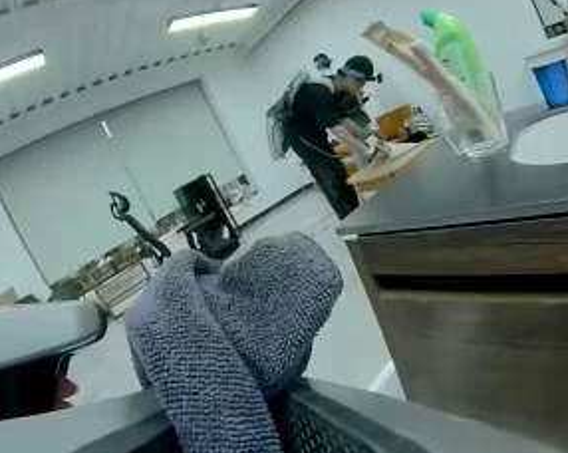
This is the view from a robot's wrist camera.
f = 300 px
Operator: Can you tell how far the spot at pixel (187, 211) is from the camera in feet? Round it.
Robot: 13 ft.
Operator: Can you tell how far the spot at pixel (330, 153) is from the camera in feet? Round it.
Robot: 7 ft.
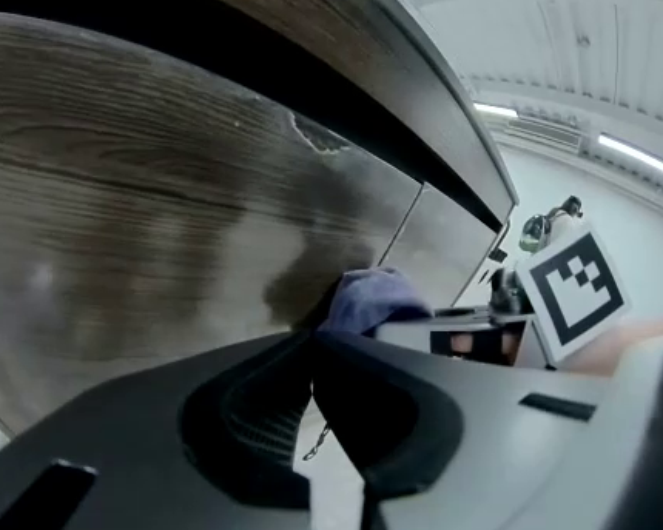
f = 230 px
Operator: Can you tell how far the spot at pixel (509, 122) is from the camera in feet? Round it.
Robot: 10 ft.
